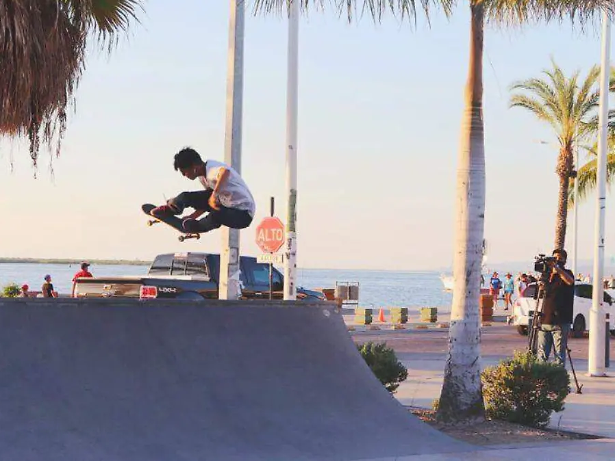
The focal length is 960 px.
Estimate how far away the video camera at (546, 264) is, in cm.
1520.3
